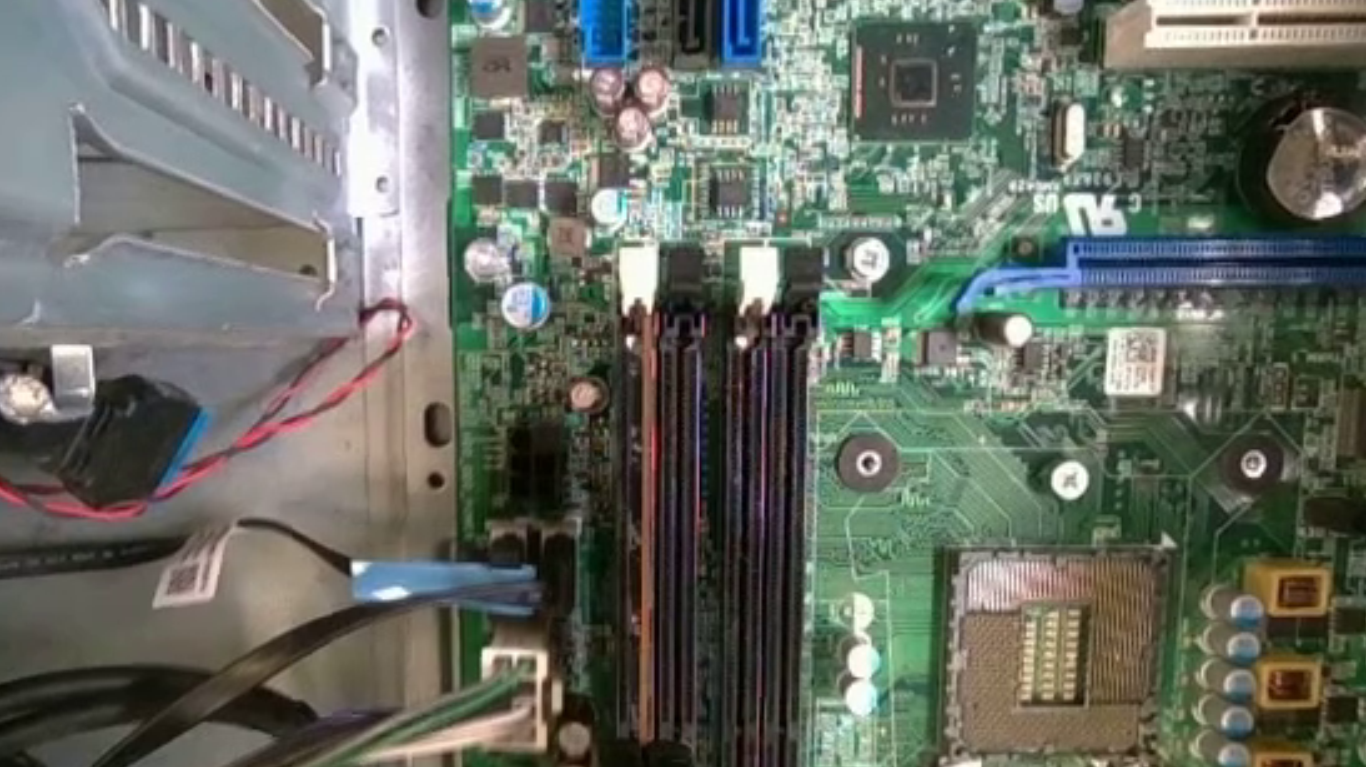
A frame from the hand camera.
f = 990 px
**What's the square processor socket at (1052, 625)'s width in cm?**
4.1 centimetres

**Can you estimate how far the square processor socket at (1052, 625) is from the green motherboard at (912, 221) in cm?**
8.4 centimetres

